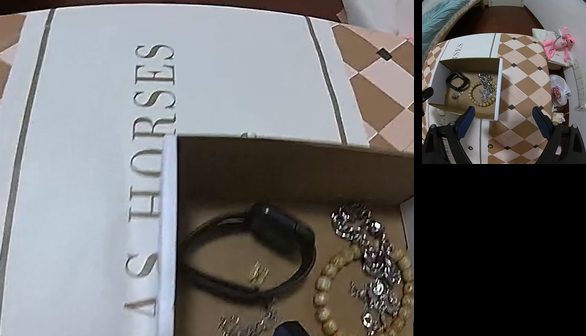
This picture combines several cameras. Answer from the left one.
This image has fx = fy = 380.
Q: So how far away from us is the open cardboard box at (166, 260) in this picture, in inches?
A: 5.5
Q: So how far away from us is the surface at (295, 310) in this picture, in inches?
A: 8.2
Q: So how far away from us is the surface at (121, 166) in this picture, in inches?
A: 9.1
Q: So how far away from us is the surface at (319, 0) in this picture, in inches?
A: 43.0
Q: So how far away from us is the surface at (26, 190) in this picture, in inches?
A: 8.5
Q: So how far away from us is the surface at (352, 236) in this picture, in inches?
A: 9.2
